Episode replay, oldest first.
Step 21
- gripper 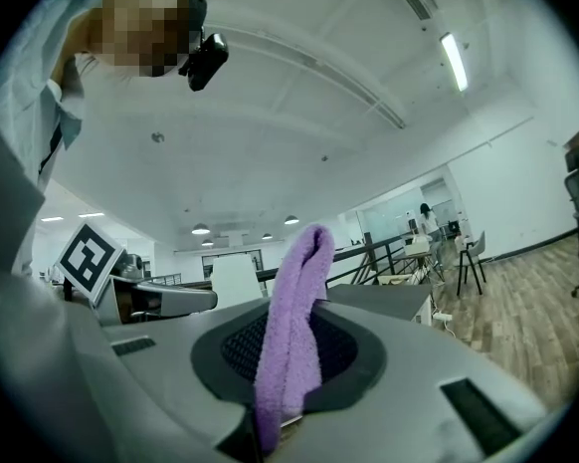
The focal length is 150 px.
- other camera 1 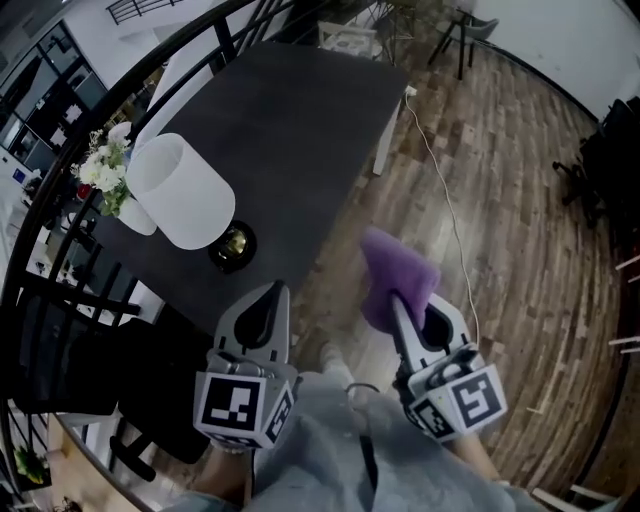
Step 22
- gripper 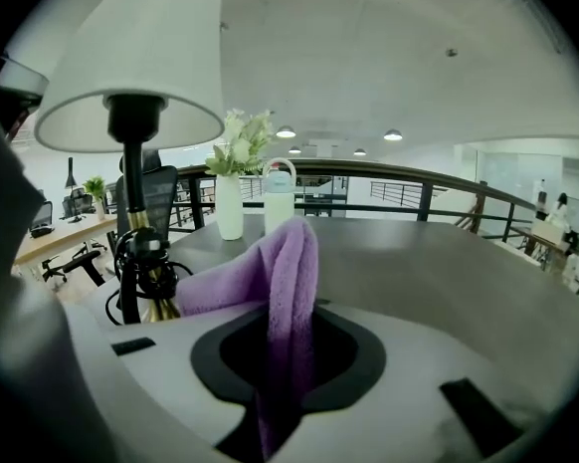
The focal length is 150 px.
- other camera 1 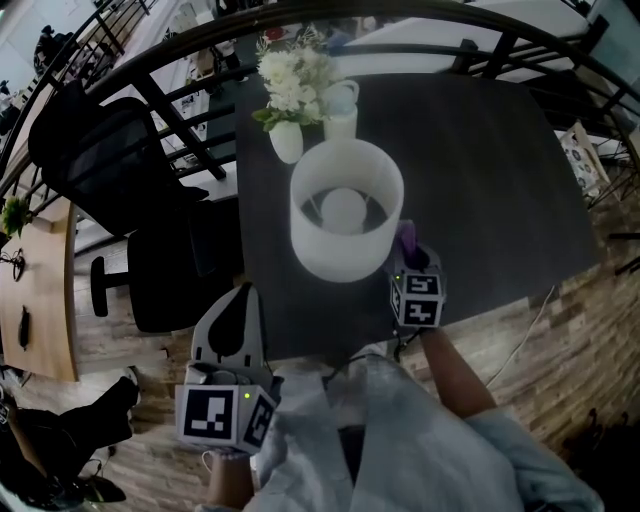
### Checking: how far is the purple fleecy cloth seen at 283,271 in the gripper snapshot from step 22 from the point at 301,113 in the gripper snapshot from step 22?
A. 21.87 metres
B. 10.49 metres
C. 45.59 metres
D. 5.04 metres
D

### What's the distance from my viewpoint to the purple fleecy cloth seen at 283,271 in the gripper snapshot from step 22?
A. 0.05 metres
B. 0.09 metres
B

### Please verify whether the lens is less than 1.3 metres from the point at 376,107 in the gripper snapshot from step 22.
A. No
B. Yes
A

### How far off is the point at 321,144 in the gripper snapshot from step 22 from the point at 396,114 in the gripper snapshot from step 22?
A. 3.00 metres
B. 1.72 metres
A

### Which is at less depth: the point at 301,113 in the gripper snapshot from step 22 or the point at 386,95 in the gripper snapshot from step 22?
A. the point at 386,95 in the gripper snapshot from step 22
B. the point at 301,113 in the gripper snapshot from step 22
A

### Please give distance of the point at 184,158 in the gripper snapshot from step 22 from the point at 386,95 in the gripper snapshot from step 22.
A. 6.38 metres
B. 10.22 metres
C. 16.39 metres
A

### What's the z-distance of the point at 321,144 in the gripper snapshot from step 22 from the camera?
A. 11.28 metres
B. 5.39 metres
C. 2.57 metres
B

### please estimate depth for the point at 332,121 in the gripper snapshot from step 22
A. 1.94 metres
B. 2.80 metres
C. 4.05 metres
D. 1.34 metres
C

